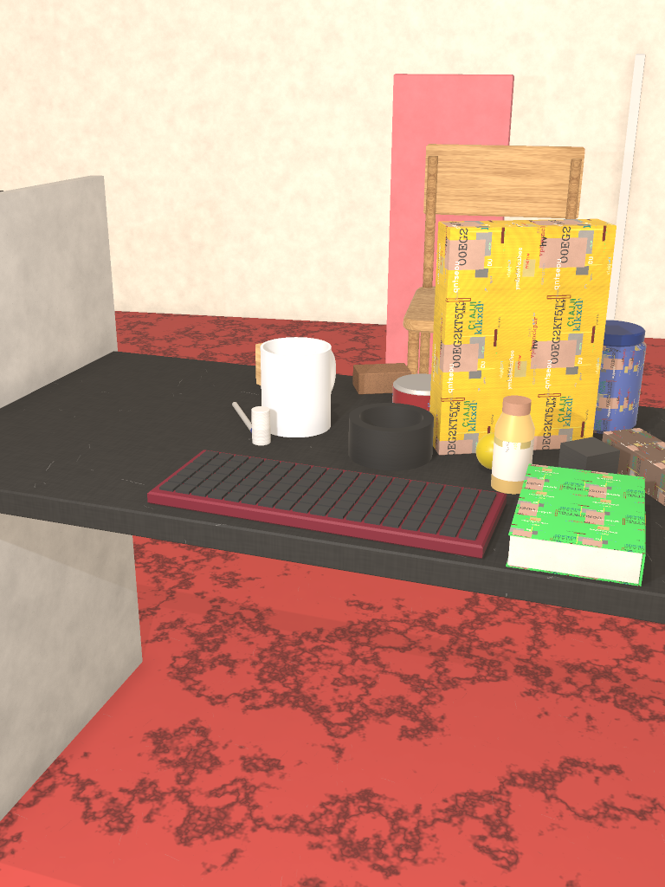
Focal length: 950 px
What is the depth value of pixel (404,588) in m? No need to be exact. Return JSON. Answer: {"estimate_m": 2.0}
Depth estimate for the cylinder at pixel (261,425), please. (in m) No need to be exact. Return JSON. Answer: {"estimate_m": 1.2}
Between pixel (407,465) and the book at pixel (580,525), what's closest to the camera? Return JSON. Answer: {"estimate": "book at pixel (580,525)"}
